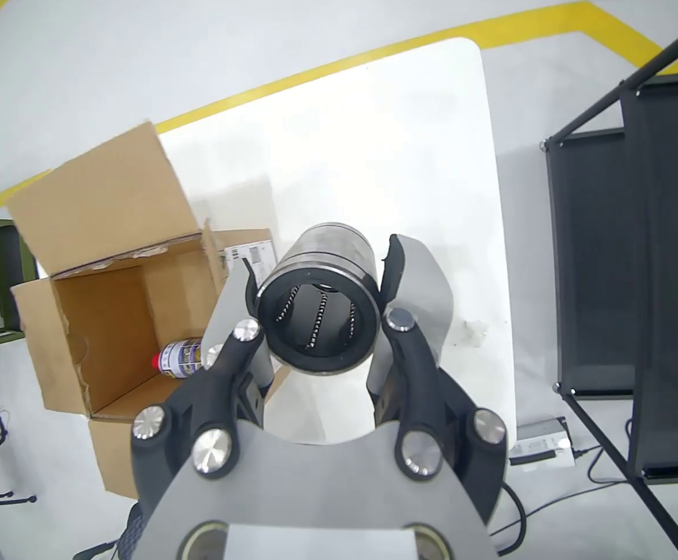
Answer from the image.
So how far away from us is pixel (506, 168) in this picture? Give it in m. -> 0.918 m.
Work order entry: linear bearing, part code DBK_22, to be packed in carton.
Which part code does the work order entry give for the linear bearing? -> The part code given for the linear bearing is DBK_22.
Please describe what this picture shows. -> A two-fingered gripper holds a metal cylindrical part with a dark end over a white table, beside an open cardboard box containing a small can with a red cap.
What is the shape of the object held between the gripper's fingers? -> A hollow cylinder
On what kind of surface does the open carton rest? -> A white tabletop
